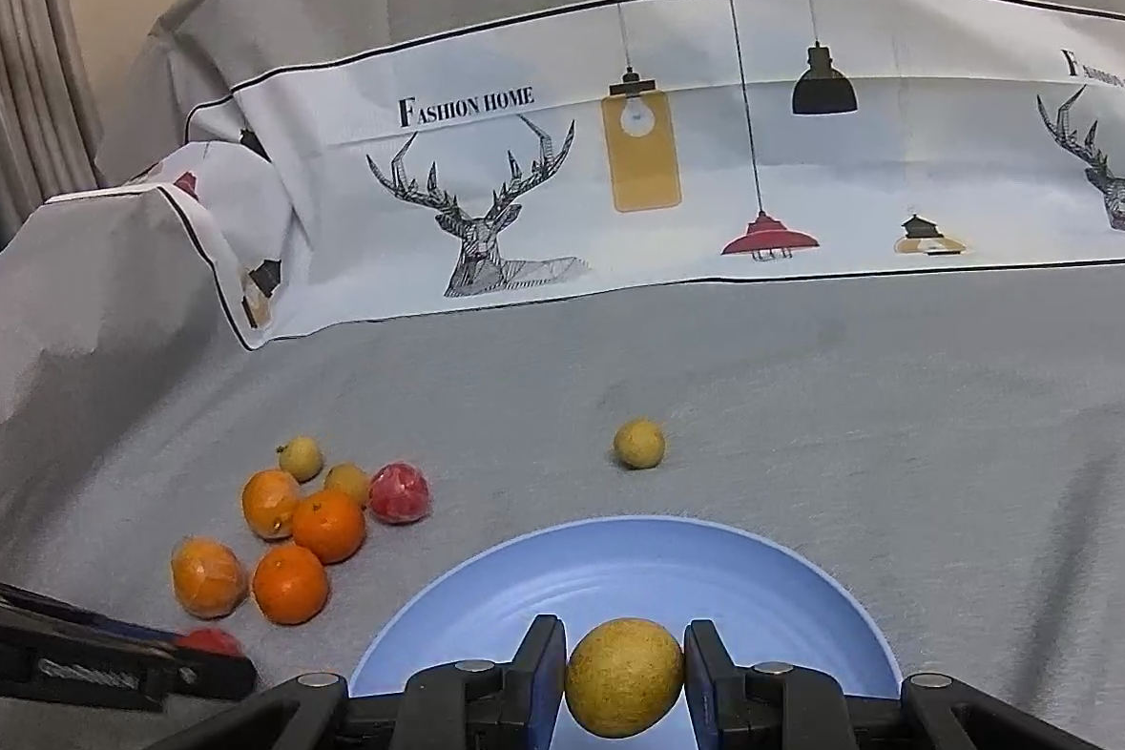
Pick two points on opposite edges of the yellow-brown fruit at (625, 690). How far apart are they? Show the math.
Actual size ≈ 2.4 cm
Edges: (625, 617), (625, 739)
Size in pixels = 739 − 617 = 122 px
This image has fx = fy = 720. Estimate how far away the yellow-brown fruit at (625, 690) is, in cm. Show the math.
Depth = focal length × actual size ÷ size in pixels = 720 × 2.4 ÷ 122 = 14.2 cm
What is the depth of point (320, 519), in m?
0.332
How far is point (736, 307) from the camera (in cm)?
49.6
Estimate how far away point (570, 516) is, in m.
0.356
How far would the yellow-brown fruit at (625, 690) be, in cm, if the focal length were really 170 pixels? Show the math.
Depth = focal length × actual size ÷ size in pixels = 170 × 2.4 ÷ 122 = 3.3 cm
